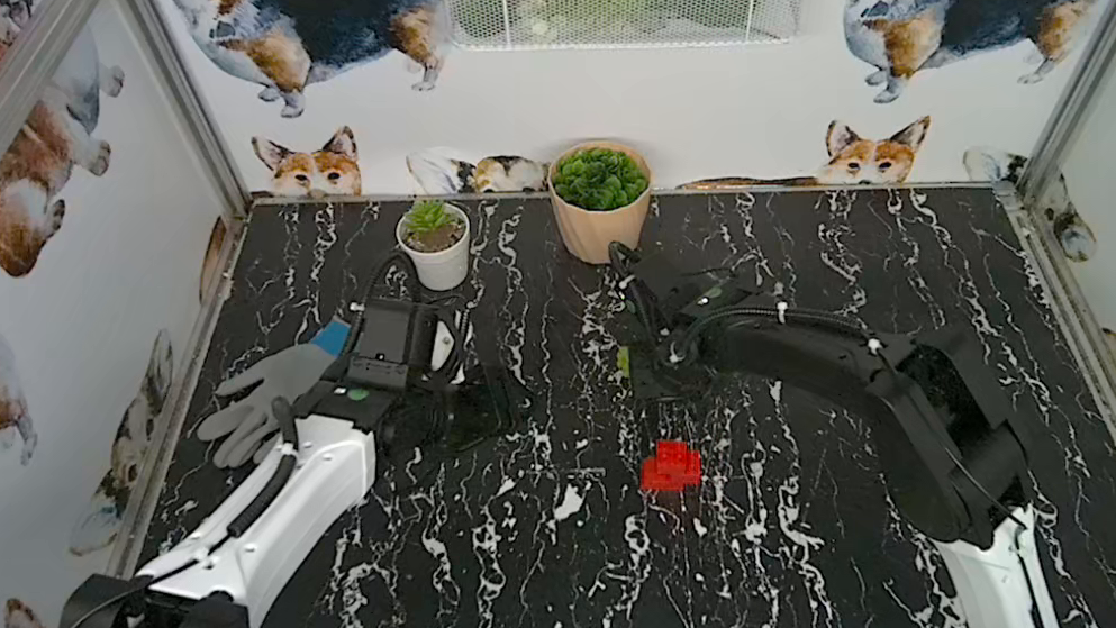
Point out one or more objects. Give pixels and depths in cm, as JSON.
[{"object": "red lego brick", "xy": [674, 466], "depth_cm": 91.2}, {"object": "small white plant pot", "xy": [437, 233], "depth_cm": 109.2}, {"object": "beige plant pot", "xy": [599, 189], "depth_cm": 109.2}]
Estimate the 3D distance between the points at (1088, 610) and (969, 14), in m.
0.708
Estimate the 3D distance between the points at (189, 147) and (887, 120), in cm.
97.7
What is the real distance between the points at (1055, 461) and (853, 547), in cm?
27.4
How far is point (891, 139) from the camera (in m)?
1.237
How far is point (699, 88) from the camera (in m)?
1.156
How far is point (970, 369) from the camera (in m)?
0.594
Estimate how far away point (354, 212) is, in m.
1.238
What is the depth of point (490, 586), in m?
0.874
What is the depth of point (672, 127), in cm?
121.9
